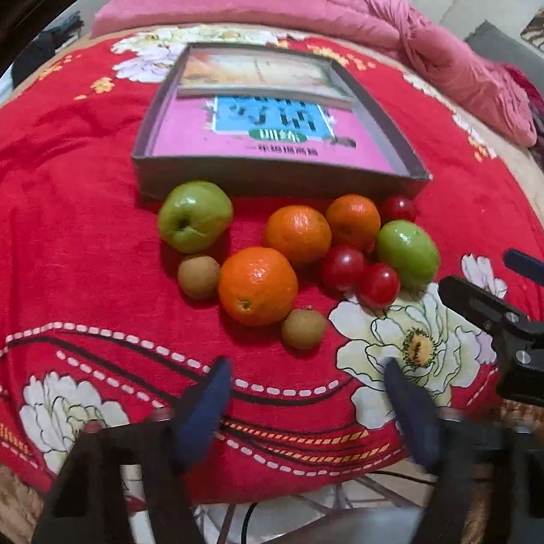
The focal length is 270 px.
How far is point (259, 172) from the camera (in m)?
0.15
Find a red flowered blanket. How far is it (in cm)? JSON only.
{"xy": [85, 328], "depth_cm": 10.5}
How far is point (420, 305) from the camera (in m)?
0.18
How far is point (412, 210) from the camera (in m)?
0.19
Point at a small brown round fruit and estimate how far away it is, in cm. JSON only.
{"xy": [197, 272], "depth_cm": 12.9}
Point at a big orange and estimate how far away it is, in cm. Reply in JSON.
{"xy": [256, 285], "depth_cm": 12.1}
